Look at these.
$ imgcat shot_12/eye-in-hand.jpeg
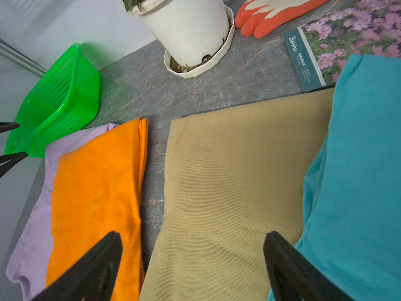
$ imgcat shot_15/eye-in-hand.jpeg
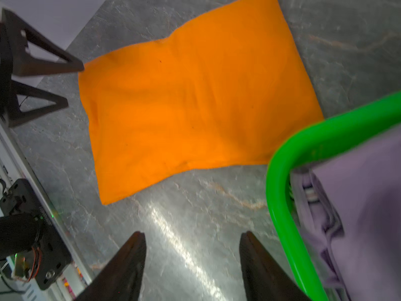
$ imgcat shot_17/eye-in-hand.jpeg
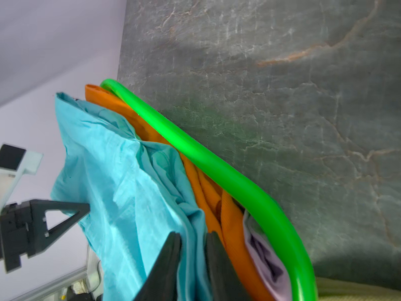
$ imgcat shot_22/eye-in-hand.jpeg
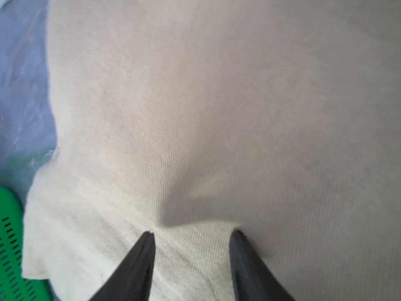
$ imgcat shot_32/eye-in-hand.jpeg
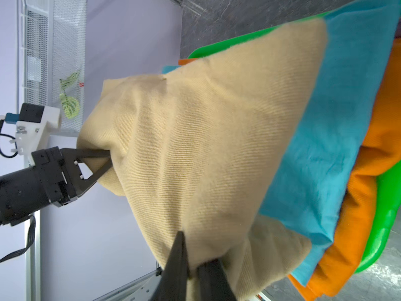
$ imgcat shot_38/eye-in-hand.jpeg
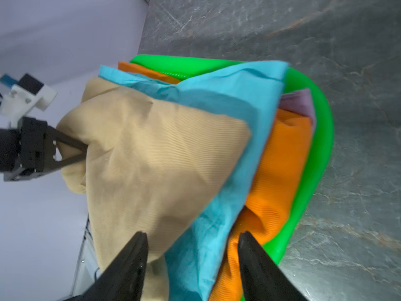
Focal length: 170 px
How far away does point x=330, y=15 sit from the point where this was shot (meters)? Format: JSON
{"answer_m": 0.223}

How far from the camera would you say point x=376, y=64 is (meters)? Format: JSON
{"answer_m": 0.194}

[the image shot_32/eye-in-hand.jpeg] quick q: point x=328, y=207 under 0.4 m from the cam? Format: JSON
{"answer": true}

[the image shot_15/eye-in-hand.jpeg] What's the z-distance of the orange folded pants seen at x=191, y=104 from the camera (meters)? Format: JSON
{"answer_m": 0.266}

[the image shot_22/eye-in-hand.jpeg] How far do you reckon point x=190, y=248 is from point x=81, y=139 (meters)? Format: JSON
{"answer_m": 0.110}

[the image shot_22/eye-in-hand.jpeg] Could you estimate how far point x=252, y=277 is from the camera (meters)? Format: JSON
{"answer_m": 0.067}

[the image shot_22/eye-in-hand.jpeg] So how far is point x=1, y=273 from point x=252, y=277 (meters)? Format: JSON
{"answer_m": 0.291}

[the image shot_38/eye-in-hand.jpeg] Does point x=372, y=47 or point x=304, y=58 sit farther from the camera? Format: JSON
{"answer": "point x=304, y=58"}

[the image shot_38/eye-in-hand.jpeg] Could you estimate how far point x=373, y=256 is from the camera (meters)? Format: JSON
{"answer_m": 0.178}

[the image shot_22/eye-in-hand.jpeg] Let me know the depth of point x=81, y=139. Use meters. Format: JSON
{"answer_m": 0.125}

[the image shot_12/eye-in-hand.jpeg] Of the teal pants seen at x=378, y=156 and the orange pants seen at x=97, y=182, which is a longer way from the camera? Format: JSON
{"answer": "orange pants"}

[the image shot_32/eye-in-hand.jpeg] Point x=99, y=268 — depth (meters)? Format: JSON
{"answer_m": 0.541}

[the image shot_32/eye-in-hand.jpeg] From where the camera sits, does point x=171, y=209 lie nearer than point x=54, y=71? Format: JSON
{"answer": true}

